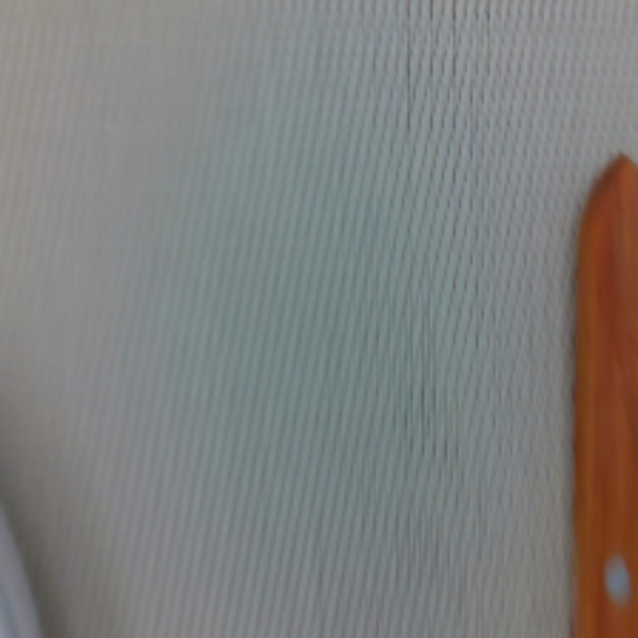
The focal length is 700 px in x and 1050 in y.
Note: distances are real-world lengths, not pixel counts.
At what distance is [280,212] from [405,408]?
43mm

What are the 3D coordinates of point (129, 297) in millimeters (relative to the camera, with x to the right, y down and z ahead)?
(-46, -3, 163)

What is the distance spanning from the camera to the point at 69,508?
0.16 metres

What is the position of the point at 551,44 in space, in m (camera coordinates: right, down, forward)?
(0.054, -0.045, 0.172)

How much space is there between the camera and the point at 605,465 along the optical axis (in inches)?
6.64

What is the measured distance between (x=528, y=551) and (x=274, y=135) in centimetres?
9.0

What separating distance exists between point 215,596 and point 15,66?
9.3 centimetres

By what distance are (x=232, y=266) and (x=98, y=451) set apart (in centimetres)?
4.2

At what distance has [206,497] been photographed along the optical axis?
164 mm

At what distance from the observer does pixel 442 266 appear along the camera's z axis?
169mm

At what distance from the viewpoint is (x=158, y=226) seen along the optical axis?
0.536ft

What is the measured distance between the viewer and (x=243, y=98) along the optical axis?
0.17m

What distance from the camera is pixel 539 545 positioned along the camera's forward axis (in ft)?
0.56

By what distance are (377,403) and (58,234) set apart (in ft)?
0.26

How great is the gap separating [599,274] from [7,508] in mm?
142

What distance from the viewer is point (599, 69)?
6.81 inches

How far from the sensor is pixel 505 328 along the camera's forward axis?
0.17 metres

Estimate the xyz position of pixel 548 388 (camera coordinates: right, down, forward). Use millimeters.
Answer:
(53, 11, 171)
